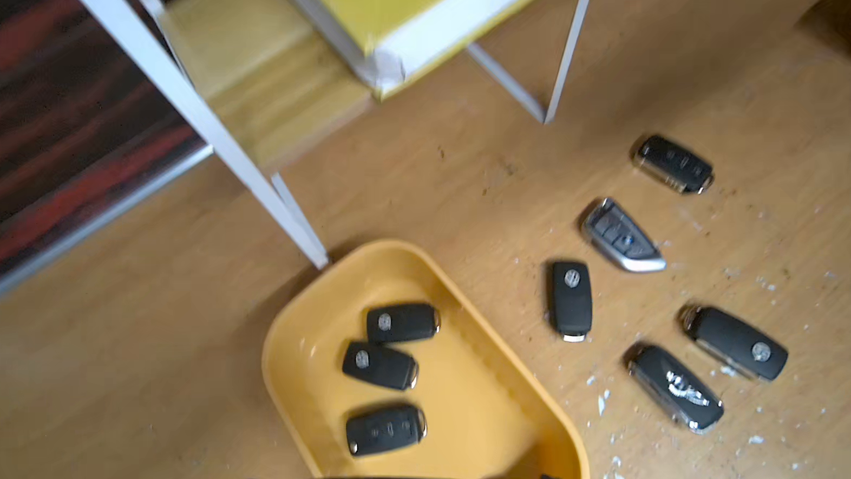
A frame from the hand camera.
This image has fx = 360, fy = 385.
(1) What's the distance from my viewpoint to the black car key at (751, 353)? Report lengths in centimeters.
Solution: Roughly 28.9cm.
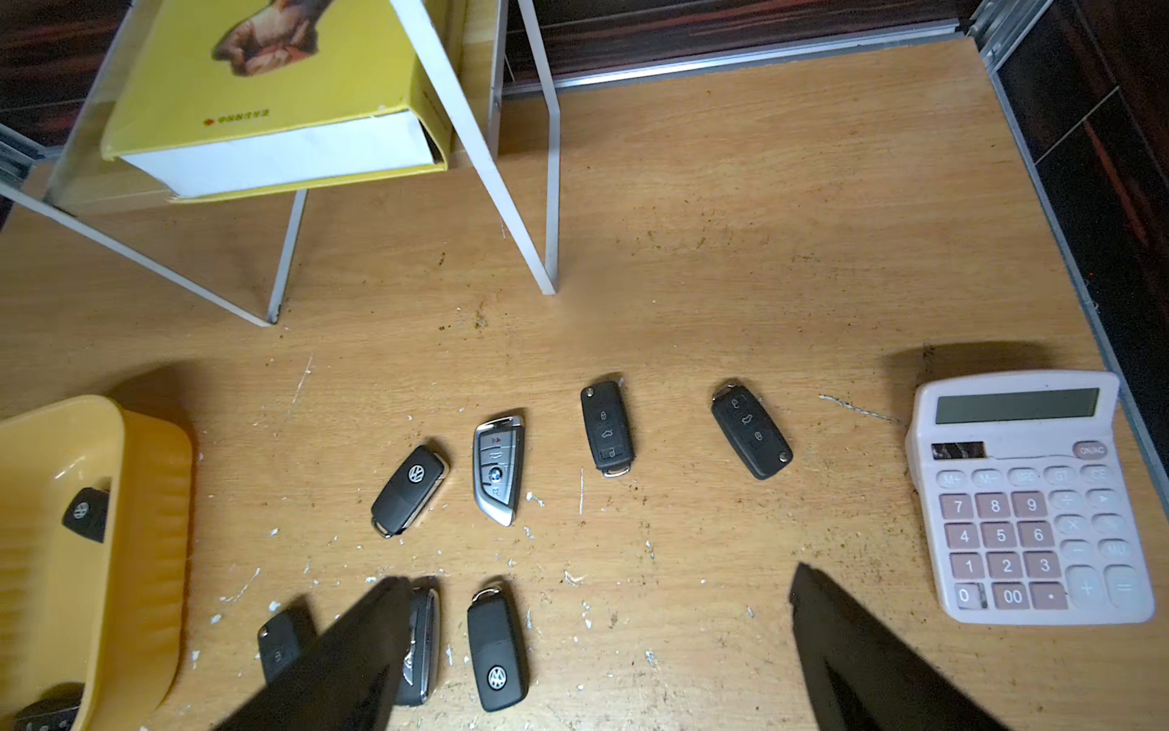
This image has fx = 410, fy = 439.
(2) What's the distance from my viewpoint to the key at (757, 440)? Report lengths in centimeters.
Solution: Roughly 30.1cm.
